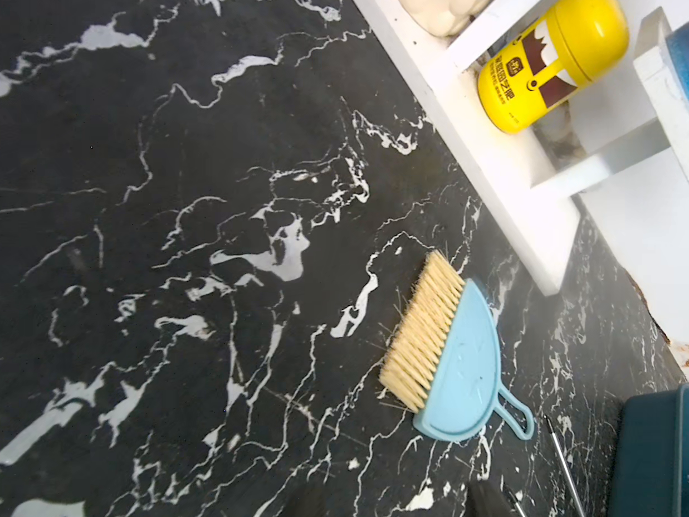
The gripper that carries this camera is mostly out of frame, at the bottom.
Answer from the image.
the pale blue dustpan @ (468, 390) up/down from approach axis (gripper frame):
Down by 9.8cm.
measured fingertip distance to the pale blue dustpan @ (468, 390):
18.7cm.
